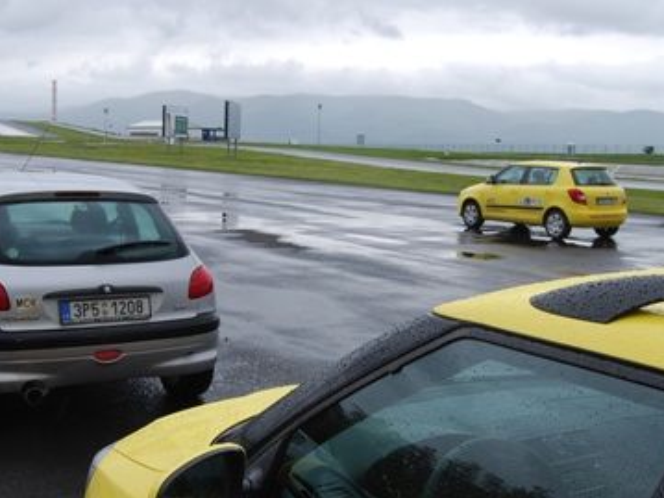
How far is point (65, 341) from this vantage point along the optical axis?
5911 millimetres

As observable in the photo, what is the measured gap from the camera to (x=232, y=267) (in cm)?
1371

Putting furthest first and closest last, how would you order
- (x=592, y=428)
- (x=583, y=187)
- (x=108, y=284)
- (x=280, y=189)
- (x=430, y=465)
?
(x=280, y=189)
(x=583, y=187)
(x=108, y=284)
(x=430, y=465)
(x=592, y=428)

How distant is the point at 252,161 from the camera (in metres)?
50.6

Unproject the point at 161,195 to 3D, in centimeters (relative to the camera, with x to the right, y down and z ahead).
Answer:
(-470, -148, 2706)

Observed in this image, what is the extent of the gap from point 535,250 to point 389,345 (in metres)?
15.7

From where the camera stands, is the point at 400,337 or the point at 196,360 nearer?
the point at 400,337

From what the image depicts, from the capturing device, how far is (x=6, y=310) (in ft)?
19.3

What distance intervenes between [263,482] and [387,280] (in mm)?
10498

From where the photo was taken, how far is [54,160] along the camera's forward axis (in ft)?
151

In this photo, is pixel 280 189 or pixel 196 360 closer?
pixel 196 360

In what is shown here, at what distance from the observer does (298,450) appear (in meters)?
2.37

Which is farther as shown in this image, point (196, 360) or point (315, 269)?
point (315, 269)

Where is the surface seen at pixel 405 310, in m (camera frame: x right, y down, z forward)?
(0.80, 0.67, 10.64)

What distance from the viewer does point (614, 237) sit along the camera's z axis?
65.6ft

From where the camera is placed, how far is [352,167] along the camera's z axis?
156 ft

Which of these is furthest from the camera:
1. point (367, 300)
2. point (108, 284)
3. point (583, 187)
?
point (583, 187)

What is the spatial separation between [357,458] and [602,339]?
2.40ft

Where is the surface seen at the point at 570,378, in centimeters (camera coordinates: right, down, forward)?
(44, 24, 181)

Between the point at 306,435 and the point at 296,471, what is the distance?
0.28 ft

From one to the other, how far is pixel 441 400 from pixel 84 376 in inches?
167

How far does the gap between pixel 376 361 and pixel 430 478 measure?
0.29 meters

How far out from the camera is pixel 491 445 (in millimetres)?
2096
